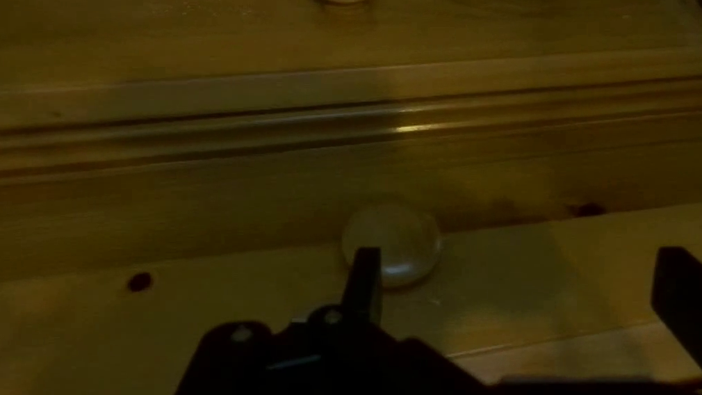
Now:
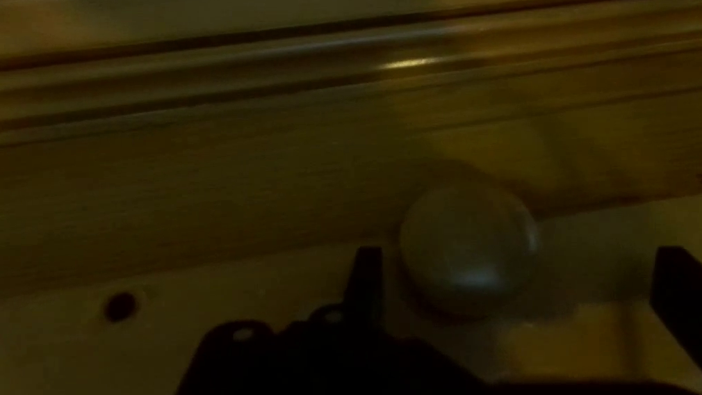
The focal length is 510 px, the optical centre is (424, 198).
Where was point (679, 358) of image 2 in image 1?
[547, 325]
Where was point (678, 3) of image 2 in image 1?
[562, 96]
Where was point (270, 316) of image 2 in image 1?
[248, 291]
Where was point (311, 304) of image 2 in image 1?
[279, 283]
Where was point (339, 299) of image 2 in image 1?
on the gripper
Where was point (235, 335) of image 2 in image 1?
on the gripper
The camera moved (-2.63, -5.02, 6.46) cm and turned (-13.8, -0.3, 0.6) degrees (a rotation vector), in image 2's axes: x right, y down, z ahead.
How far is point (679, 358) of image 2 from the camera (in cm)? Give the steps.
In image 1: (547, 325)
Lens distortion: small
Corrected for the turn = (547, 325) rotated by (13.8, 0.3, -0.6) degrees = (547, 198)
Shift in y = 198 − 358 = -160 px
Pixels from centre = 198 − 198 = 0 px
Depth = (focal length × move down − pixels from centre × move ahead) / shift = (510 × (-5.02) − 0 × 6.46) / (-160) = (-2560.2 − 0) / (-160) = -2560.2 / (-160) = 16.0 cm
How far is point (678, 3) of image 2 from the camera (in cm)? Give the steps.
In image 1: (562, 96)
Lens distortion: small
Corrected for the turn = (562, 96) rotated by (13.8, 0.3, -0.6) degrees = (575, -43)
Shift in x = 575 − 678 = -103 px
Pixels from centre = 575 − 424 = 151 px
Depth = (focal length × move right − pixels from centre × move ahead) / shift = (510 × (-2.63) − 151 × 6.46) / (-103) = (-1341.3 − 975.46) / (-103) = -2316.76 / (-103) = 22.5 cm
